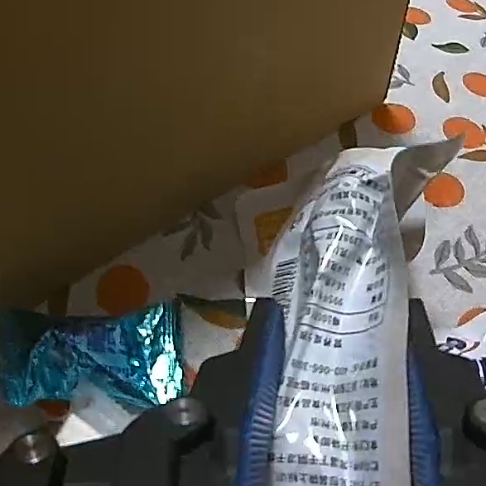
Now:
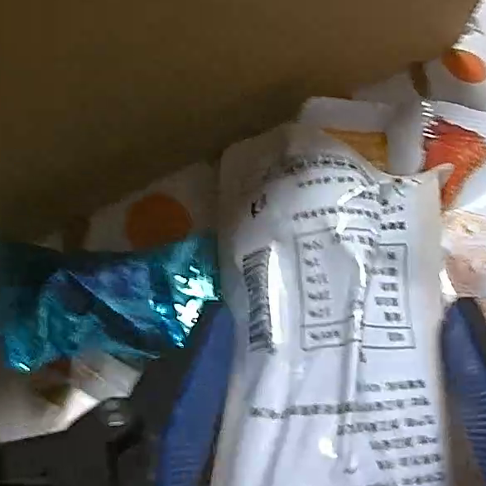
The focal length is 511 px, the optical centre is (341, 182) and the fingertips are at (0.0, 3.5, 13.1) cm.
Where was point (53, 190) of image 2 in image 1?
[38, 266]
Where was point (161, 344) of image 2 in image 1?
[135, 389]
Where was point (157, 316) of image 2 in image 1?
[130, 367]
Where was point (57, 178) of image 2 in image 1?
[37, 259]
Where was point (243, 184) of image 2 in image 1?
[194, 249]
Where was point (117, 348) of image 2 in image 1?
[105, 389]
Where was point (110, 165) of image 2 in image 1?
[78, 246]
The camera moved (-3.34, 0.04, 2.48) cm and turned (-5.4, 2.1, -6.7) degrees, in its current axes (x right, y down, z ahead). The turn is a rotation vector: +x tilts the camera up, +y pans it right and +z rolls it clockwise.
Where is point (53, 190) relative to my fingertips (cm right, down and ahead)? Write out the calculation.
Match in image 1: (38, 266)
Lens distortion: too large to triangulate
Depth by eye ≈ 11.9 cm
Right of the camera ≈ -7.6 cm
Down from the camera ≈ 0.2 cm
Offset = (right, down, depth) - fingertips = (-7.6, 0.2, 11.9) - (0.0, 3.5, 13.1) = (-7.6, -3.3, -1.2) cm
Between the fingers? no
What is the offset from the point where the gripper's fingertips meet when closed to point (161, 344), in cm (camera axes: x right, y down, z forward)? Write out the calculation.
Match in image 1: (135, 389)
Lens distortion: too large to triangulate
Depth by eye ≈ 12.1 cm
Right of the camera ≈ -4.6 cm
Down from the camera ≈ 4.2 cm
Offset = (right, down, depth) - fingertips = (-4.6, 4.2, 12.1) - (0.0, 3.5, 13.1) = (-4.6, 0.7, -1.0) cm
Between the fingers? maybe
